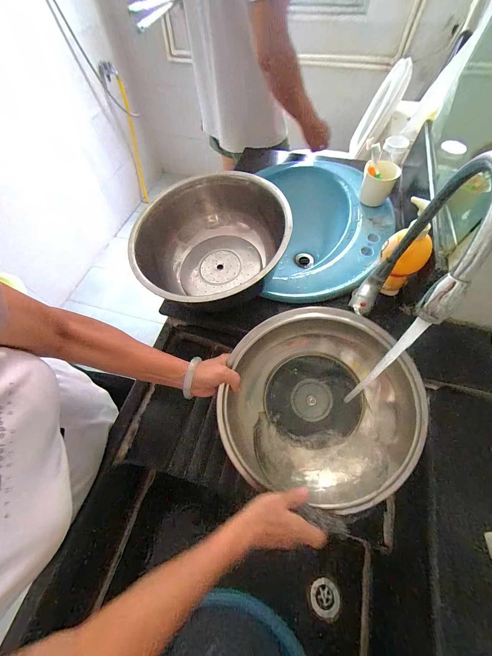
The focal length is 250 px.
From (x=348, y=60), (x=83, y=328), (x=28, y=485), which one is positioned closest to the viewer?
(x=28, y=485)

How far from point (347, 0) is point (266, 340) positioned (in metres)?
1.686

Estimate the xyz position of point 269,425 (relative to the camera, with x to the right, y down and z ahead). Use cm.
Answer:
(4.2, 17.1, 43.1)

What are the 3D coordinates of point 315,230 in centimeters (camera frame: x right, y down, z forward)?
(21.9, -30.9, 78.0)

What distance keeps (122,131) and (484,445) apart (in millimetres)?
2503

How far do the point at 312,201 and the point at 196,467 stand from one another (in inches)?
30.98

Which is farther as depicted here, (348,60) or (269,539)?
(348,60)

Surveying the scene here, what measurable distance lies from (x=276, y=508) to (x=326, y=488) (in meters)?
0.092

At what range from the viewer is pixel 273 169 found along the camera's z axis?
76.5cm

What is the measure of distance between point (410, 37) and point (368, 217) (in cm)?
143.5

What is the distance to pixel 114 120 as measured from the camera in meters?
1.715

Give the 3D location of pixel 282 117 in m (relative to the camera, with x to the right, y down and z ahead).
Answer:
(0.122, -0.711, 0.832)

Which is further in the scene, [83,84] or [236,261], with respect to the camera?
[83,84]

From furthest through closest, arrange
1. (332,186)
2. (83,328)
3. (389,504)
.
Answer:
(332,186)
(389,504)
(83,328)

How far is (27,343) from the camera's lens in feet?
0.969

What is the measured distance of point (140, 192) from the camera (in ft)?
6.630

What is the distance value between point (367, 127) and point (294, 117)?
633 mm

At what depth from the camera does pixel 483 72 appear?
1063 millimetres

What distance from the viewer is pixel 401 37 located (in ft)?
4.162

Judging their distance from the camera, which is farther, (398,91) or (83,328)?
(398,91)

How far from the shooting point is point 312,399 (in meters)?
0.434

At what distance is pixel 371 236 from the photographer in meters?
0.615

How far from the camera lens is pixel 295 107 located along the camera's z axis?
2.536 ft
